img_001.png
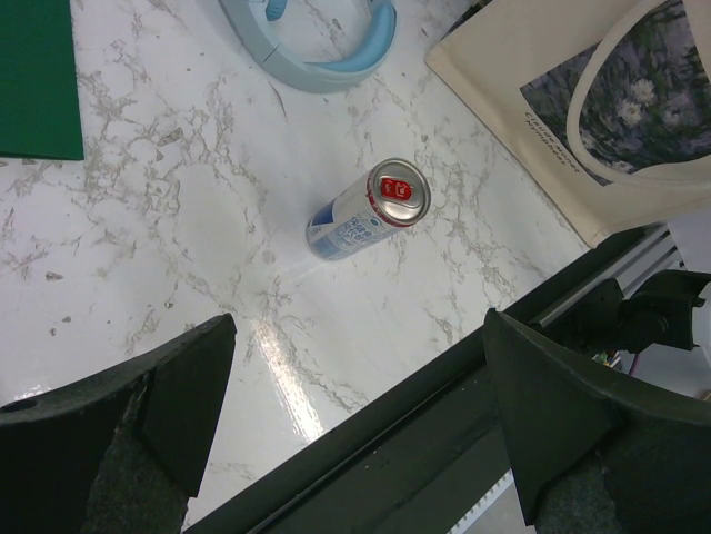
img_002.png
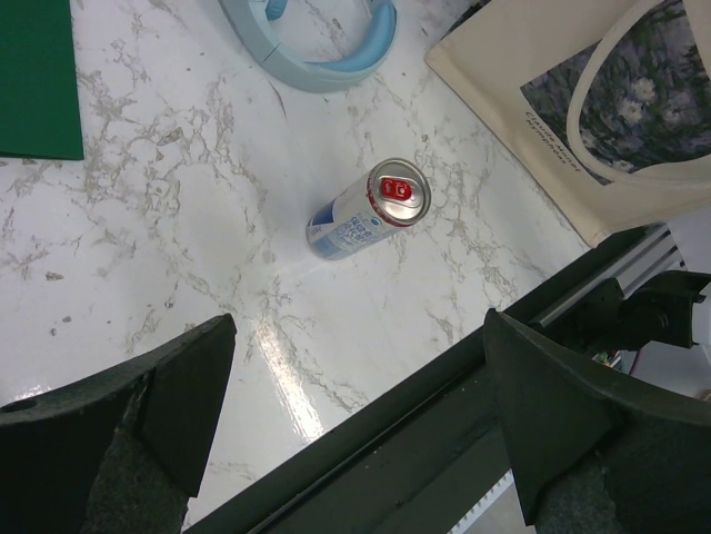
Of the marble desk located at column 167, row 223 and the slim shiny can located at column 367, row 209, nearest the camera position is the slim shiny can.
